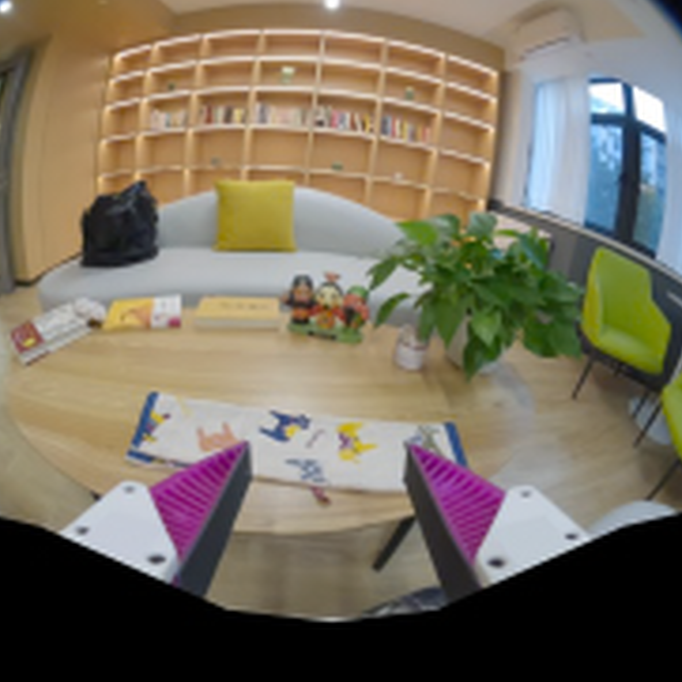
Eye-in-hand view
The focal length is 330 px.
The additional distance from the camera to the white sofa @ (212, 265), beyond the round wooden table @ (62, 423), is 0.899 metres.
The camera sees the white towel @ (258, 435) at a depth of 0.467 metres.
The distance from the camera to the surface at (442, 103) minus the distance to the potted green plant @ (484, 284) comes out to 1.803 metres.
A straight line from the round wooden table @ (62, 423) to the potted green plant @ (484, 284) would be 0.756 metres long.
